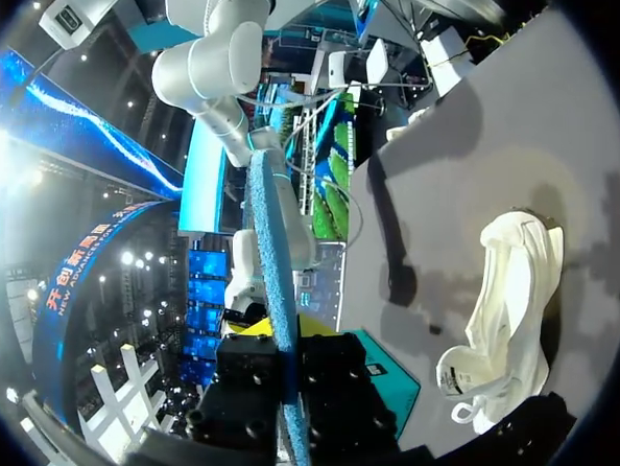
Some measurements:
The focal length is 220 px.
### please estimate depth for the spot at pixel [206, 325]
19.0 feet

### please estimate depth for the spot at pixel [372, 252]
2.3 feet

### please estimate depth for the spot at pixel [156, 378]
13.3 feet

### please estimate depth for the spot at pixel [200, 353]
18.4 feet

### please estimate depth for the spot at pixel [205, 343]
18.7 feet

